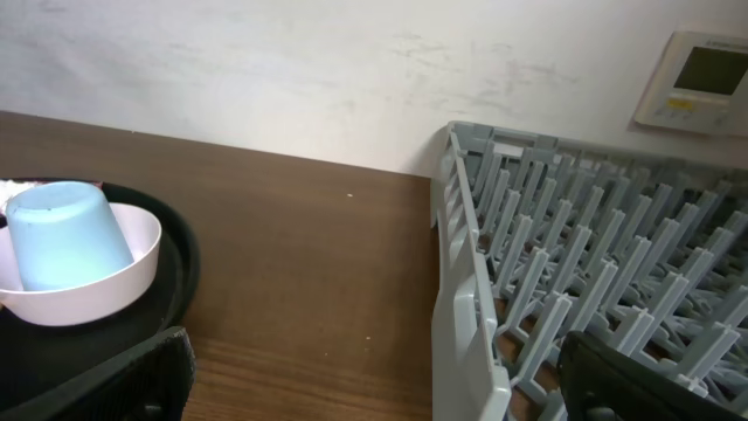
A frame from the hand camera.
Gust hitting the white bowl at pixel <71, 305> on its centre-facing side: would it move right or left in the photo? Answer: left
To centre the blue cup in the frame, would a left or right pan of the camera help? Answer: left
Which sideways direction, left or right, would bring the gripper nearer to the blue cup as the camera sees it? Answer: left
